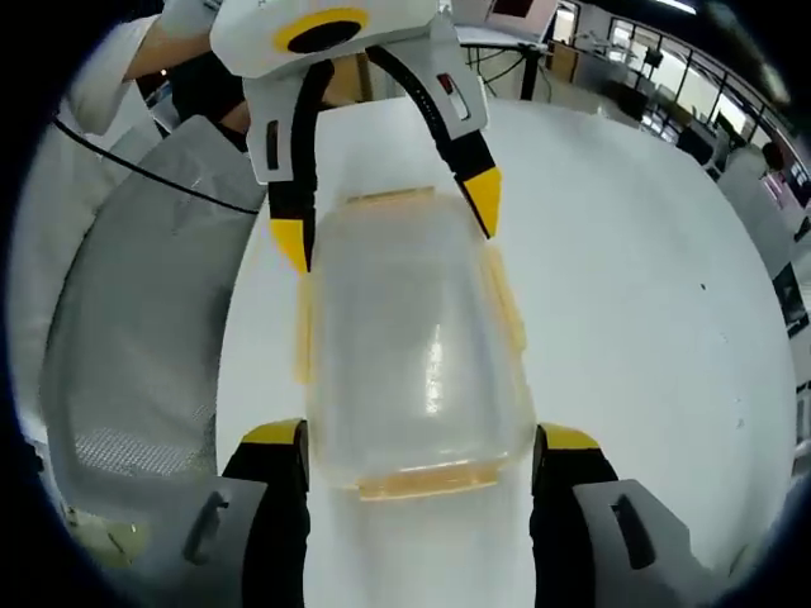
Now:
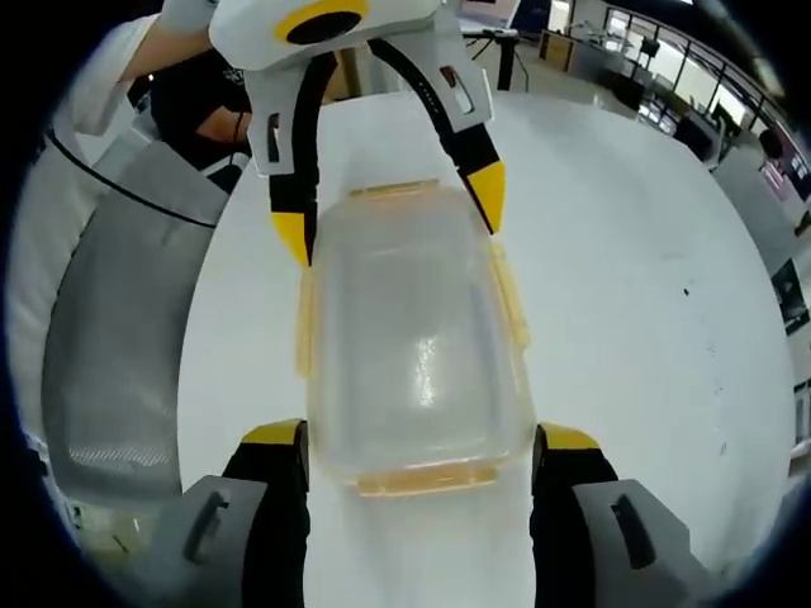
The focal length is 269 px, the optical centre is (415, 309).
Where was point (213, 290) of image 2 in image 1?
[266, 271]
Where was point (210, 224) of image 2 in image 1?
[252, 211]
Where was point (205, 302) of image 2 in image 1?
[256, 282]
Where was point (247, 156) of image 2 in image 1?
hidden
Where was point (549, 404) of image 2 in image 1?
[614, 374]
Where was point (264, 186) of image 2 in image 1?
hidden
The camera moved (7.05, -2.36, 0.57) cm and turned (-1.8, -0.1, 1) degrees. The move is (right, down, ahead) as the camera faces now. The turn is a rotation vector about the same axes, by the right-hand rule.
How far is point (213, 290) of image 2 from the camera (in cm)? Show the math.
In image 1: (266, 271)
Lens distortion: too large to triangulate
Depth ≈ 23.6 cm
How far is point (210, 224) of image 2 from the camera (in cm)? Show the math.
In image 1: (252, 211)
Lens distortion: too large to triangulate
Depth ≈ 28.5 cm
